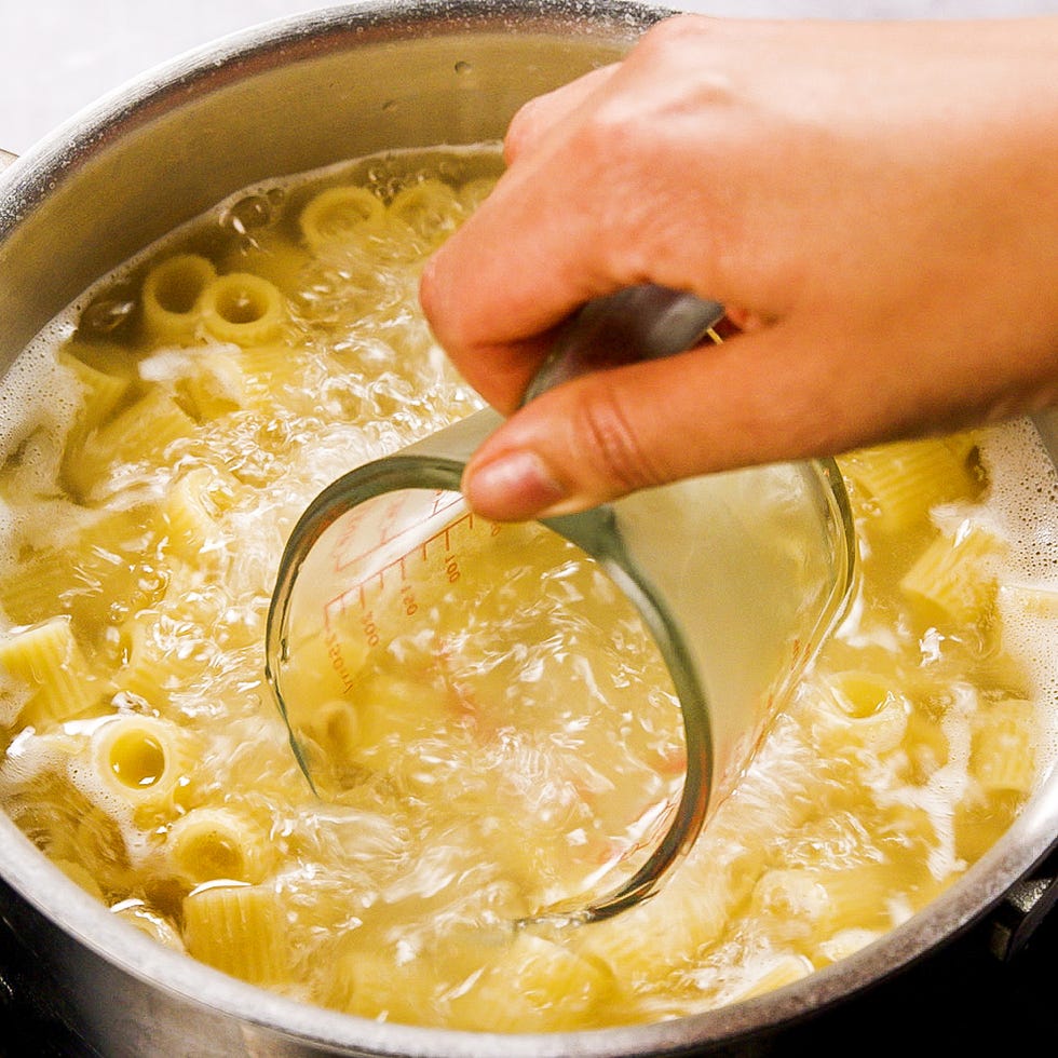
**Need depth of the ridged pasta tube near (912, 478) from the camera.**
46.9 cm

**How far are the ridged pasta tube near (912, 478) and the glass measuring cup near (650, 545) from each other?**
15.3 cm

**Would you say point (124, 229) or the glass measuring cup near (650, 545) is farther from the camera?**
point (124, 229)

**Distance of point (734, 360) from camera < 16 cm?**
no

